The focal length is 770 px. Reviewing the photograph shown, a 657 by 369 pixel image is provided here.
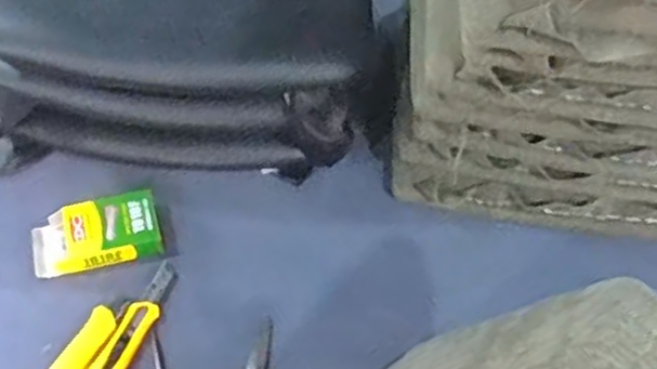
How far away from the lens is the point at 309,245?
965 millimetres

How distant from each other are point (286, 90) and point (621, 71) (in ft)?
1.153

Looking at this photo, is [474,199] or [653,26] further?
[474,199]

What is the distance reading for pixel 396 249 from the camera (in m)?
0.939

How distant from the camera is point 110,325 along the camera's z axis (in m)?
0.899

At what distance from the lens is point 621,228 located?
41.10 inches

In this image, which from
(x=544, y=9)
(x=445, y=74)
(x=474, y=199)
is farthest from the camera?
(x=474, y=199)

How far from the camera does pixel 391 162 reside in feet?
3.370

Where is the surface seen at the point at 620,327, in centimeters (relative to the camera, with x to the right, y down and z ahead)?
(18.3, 8.9, 52.9)

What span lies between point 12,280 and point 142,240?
17.1 centimetres

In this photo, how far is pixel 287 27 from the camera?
3.014 ft

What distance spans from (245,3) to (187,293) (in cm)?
35.6

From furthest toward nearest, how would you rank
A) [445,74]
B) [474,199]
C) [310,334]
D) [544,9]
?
[474,199]
[310,334]
[445,74]
[544,9]

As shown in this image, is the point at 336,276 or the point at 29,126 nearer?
the point at 336,276

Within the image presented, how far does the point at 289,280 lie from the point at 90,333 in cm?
24.2

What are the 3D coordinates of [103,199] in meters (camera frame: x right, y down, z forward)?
(-0.298, 0.021, 1.003)

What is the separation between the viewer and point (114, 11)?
0.860 metres

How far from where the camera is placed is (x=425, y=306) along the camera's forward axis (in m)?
0.914

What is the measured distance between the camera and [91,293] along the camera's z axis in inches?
36.84

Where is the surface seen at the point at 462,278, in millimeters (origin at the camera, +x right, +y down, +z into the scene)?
(151, 106, 926)

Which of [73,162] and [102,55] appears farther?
[73,162]

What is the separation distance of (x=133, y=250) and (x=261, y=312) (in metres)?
0.178

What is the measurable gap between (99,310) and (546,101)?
1.833 ft
